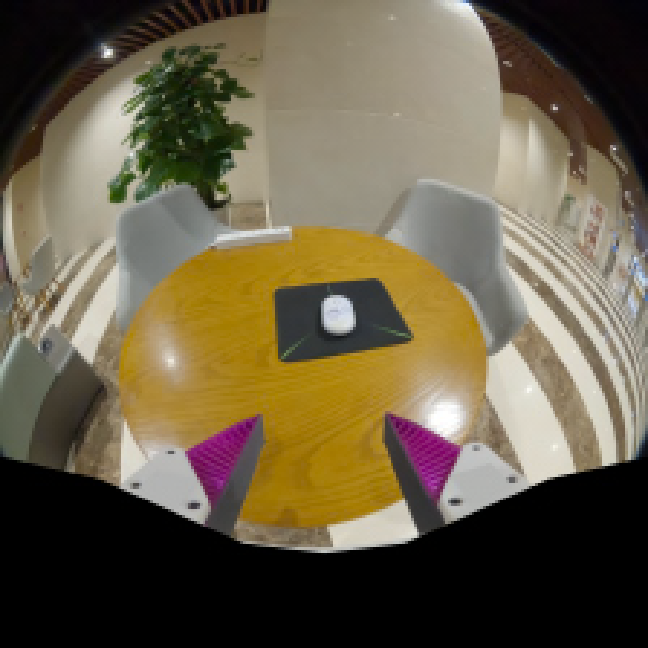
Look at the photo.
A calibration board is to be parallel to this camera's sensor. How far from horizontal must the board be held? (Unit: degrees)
45
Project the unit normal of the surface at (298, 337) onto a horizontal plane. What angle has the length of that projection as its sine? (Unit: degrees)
1
